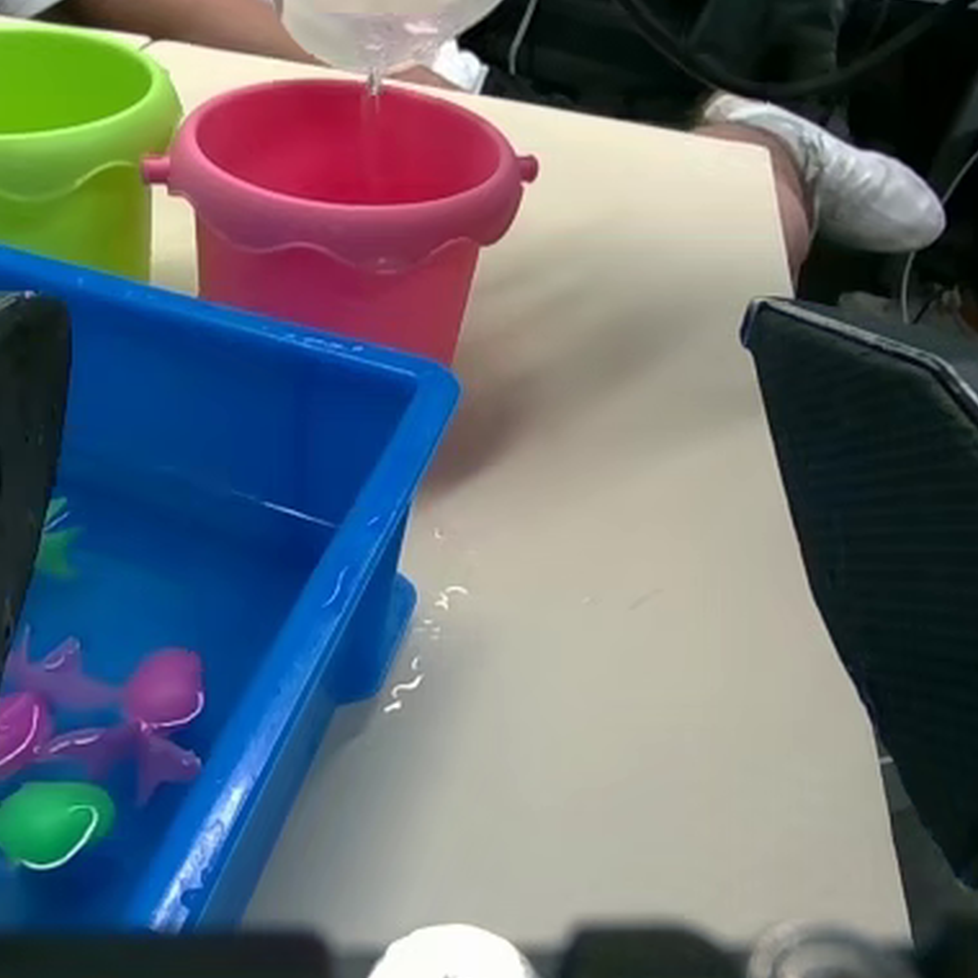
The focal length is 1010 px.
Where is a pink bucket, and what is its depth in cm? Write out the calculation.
Location: (341, 227)
Endpoints: (165, 157), (494, 244)
Apparent size = sqrt((494 - 165)^2 + (244 - 157)^2) = 340 px
True size ≈ 10.6 cm
Distance from the camera = focal length * true size / apparent size = 1010 * 10.6 / 340 = 31.5 cm
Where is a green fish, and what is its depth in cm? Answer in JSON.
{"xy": [42, 822], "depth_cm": 20.8}
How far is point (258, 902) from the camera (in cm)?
21.3
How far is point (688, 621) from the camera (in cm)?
30.1
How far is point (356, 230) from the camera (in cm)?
29.0
